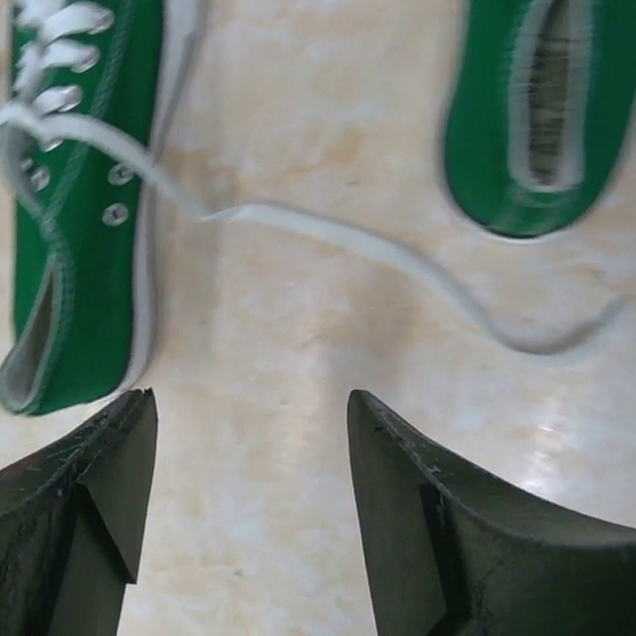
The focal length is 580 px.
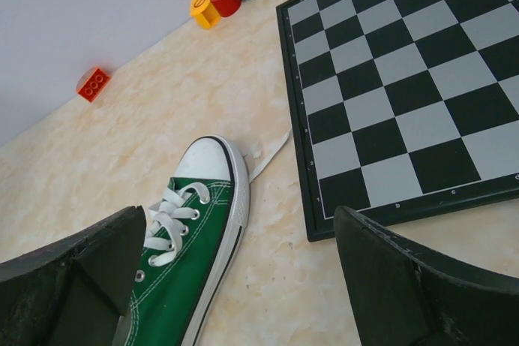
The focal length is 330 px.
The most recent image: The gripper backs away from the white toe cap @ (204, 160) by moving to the right.
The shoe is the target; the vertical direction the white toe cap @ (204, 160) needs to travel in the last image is down.
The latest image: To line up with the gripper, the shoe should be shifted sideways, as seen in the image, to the right.
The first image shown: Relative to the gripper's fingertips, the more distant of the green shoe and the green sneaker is the green sneaker.
